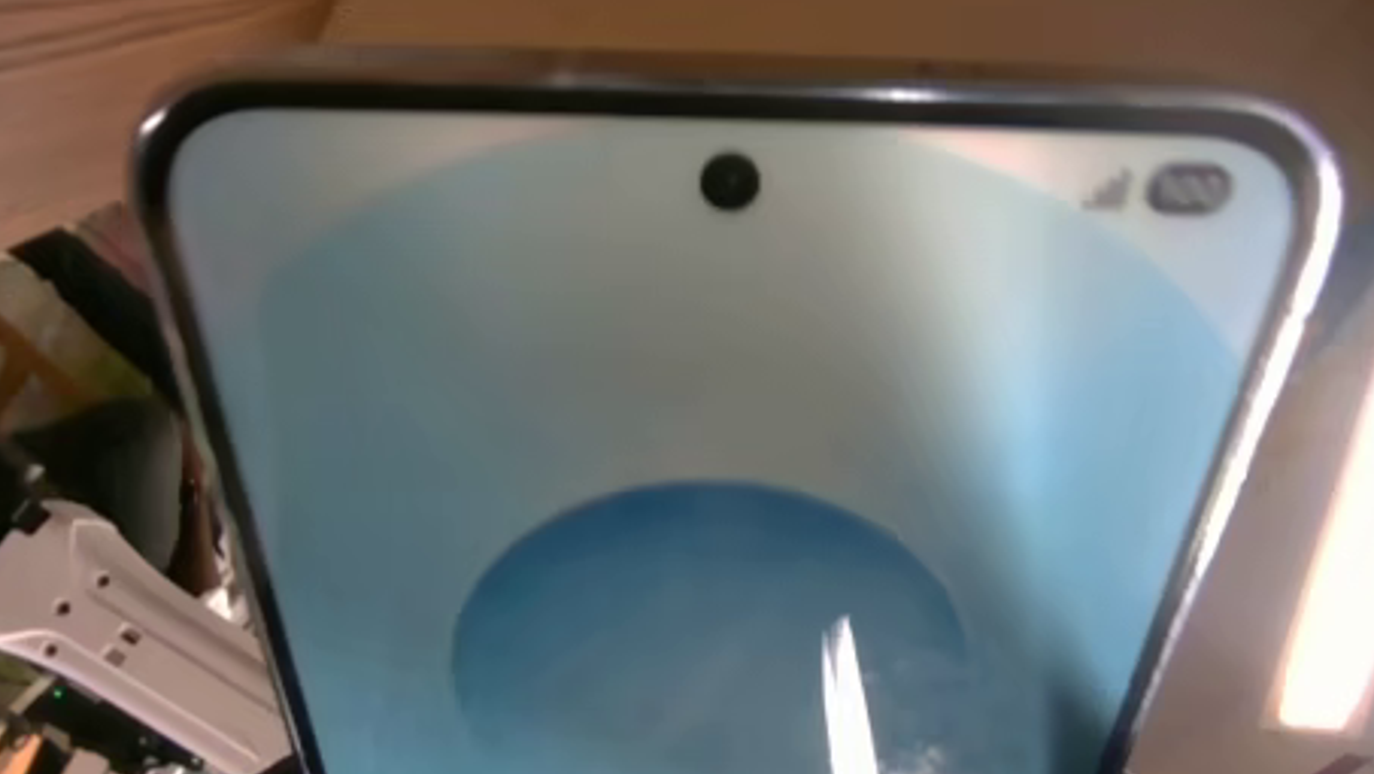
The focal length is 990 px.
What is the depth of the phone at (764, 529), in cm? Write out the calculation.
Real size ≈ 7.4 cm
Edges: (235, 529), (1217, 529)
Size in the image = 1217 - 235 = 982 px
Depth = focal length · real size / size in the image = 990 · 7.4 / 982 = 7.5 cm
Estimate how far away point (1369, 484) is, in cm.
189.1
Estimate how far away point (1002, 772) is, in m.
0.084
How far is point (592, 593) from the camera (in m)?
0.077
